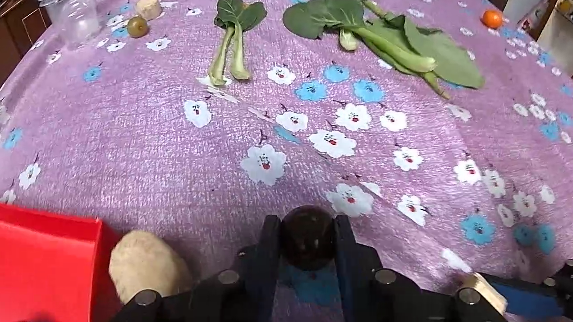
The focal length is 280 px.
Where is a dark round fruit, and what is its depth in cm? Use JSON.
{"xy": [308, 237], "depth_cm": 11.0}
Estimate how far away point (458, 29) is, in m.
0.325
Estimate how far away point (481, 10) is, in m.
0.409
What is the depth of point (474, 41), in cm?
31.2
